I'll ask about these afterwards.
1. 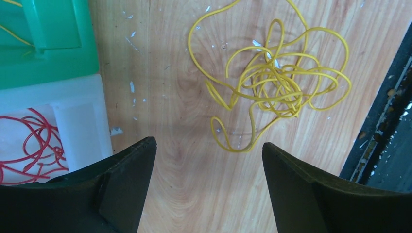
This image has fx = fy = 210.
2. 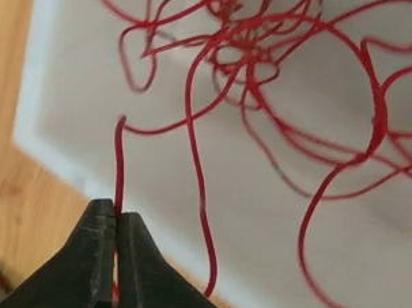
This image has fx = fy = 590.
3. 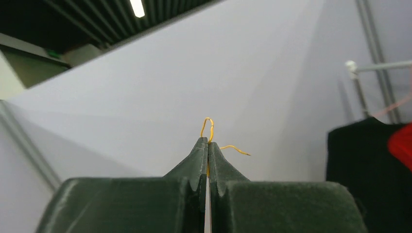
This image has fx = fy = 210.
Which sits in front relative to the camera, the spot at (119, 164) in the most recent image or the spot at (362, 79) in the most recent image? spot at (119, 164) in the most recent image
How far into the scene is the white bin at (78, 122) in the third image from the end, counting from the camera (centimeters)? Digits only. 12.5
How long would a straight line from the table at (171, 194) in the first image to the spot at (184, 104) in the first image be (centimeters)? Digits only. 9.7
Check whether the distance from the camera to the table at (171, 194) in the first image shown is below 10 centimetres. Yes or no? no
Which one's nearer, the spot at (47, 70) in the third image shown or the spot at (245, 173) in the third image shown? spot at (245, 173) in the third image shown
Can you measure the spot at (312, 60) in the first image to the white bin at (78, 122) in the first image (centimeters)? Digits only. 17.5
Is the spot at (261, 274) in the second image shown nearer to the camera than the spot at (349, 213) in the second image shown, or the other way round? spot at (261, 274) in the second image shown
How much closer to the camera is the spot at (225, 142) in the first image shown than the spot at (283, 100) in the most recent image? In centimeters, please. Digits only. 57.5
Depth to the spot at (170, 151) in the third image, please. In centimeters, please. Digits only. 70.3
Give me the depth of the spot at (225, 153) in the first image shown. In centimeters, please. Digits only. 19.5
